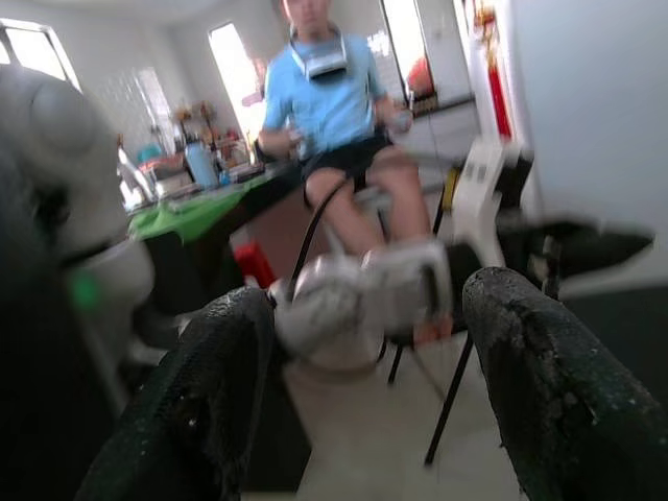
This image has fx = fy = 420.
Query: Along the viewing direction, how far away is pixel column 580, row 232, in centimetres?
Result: 24.6cm
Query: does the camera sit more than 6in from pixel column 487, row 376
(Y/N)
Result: N
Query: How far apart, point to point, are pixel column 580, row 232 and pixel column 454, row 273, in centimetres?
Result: 7.6cm
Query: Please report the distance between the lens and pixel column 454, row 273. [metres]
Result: 0.266m
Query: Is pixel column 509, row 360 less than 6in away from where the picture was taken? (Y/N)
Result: Y
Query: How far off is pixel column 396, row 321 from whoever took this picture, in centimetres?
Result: 28.8cm
